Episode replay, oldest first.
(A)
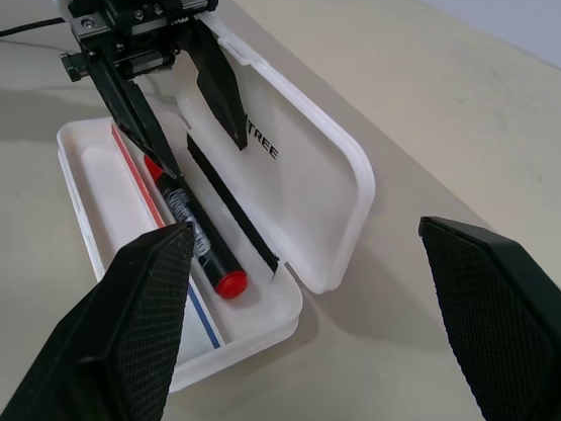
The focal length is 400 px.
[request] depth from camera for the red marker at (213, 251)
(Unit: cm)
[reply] 20.8
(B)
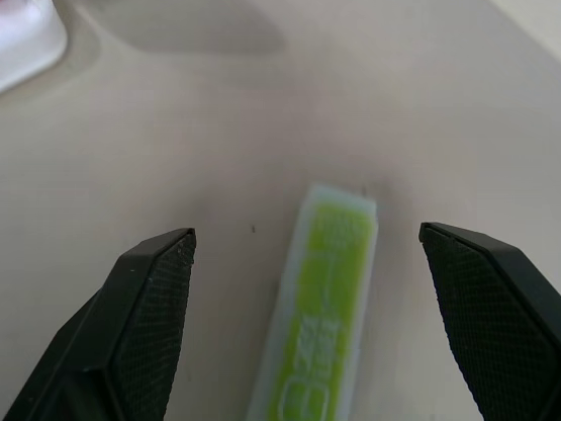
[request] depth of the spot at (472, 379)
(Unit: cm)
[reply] 7.7
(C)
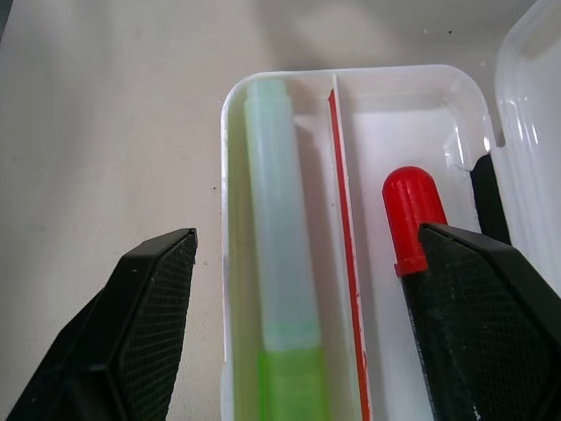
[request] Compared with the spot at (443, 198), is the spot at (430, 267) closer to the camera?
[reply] yep
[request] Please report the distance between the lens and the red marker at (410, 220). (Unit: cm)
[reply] 12.3
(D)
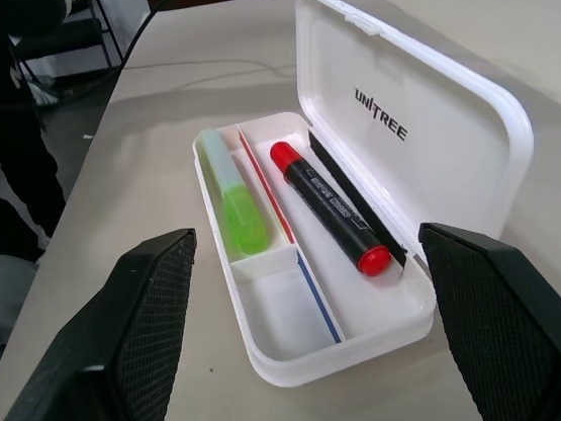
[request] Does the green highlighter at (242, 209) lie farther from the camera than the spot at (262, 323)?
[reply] yep
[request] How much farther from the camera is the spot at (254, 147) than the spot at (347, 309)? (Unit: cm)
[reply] 11.4
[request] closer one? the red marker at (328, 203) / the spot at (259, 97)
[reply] red marker at (328, 203)
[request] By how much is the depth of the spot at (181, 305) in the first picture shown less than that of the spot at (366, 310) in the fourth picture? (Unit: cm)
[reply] 9.6
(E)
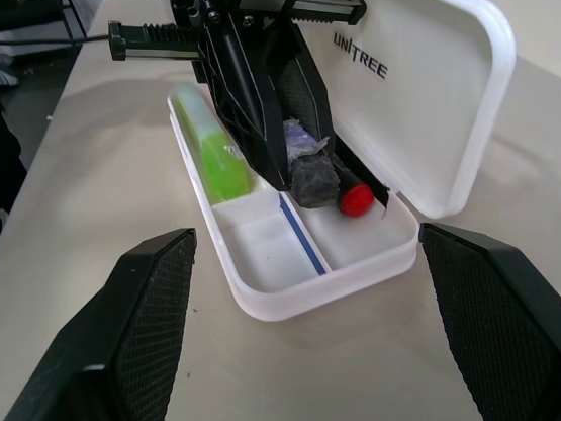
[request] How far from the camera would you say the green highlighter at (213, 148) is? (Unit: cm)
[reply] 21.9
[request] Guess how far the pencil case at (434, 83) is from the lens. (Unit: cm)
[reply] 15.3
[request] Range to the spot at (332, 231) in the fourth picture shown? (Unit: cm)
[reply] 21.8
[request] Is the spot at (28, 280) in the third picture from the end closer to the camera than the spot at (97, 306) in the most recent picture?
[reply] nope
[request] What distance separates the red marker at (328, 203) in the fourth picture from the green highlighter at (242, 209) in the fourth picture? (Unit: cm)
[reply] 4.8
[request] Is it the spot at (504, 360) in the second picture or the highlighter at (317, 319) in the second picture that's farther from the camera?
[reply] highlighter at (317, 319) in the second picture
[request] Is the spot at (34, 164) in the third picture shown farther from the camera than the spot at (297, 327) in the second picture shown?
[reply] yep
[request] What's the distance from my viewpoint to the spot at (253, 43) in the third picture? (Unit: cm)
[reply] 15.5
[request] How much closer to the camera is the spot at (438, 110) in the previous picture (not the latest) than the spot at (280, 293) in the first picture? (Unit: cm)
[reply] 5.3
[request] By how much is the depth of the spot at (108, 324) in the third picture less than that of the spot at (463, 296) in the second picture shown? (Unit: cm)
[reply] 2.0
